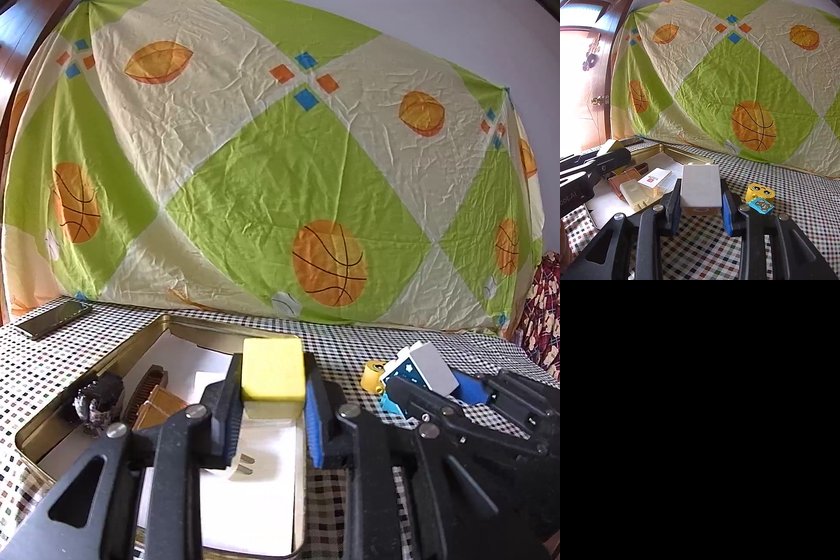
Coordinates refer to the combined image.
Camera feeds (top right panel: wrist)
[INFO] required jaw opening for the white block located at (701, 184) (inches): 1.2
